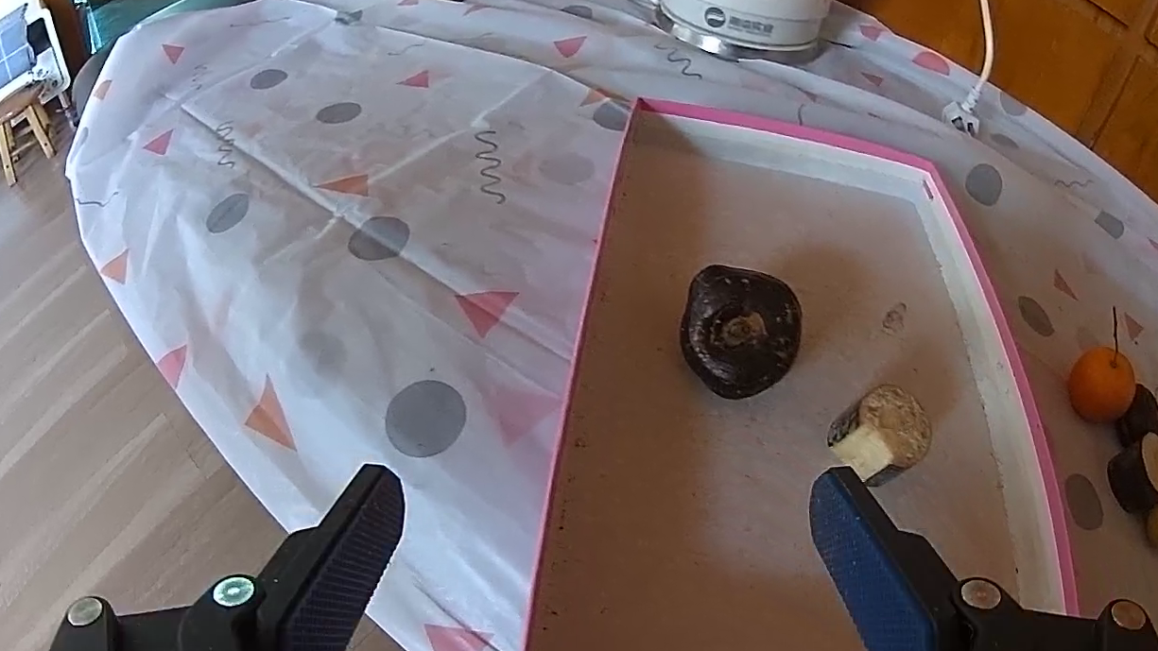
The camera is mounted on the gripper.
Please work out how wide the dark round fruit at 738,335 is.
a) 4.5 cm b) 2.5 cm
a
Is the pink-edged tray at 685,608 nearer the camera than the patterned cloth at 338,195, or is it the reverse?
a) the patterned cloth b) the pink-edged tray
b
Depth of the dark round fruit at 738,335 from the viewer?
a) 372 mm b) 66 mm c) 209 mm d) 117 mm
c
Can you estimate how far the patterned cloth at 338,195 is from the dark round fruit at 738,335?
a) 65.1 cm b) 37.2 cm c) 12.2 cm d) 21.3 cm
d
